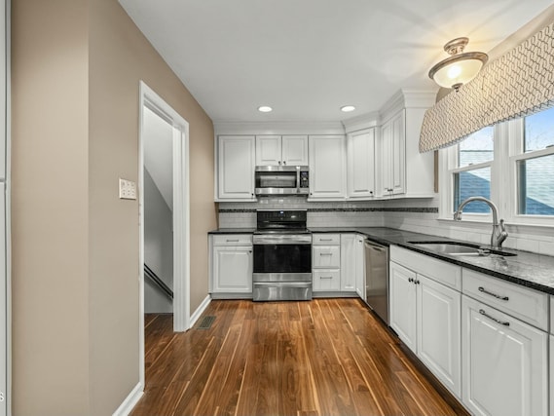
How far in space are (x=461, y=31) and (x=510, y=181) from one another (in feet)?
3.73

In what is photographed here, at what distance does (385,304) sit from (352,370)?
0.91 m

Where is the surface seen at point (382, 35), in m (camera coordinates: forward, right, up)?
(2.08, 0.75, 1.22)

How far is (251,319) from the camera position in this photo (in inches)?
129

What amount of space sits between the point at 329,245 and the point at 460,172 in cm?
176

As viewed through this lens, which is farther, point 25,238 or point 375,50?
point 375,50

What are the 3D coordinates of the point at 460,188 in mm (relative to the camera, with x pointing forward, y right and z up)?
(2844, 1788, 190)

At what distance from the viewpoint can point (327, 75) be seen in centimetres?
270

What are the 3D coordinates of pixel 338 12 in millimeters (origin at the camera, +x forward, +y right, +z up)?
(1830, 384, 1216)

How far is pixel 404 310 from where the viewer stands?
8.06 feet

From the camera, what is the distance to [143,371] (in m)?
2.02

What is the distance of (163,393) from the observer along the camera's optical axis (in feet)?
6.47

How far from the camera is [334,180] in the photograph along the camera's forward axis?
13.9 feet

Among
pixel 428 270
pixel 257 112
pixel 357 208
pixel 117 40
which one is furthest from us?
pixel 357 208

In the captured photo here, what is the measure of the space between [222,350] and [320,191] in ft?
8.14

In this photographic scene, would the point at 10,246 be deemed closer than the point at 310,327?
Yes

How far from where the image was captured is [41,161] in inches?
56.3

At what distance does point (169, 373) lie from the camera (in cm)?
221

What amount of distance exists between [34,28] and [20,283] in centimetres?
121

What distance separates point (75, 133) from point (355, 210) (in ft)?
12.5

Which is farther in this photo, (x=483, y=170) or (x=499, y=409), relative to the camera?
(x=483, y=170)

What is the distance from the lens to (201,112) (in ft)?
11.7

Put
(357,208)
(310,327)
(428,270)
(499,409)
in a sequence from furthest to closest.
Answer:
(357,208) > (310,327) > (428,270) > (499,409)
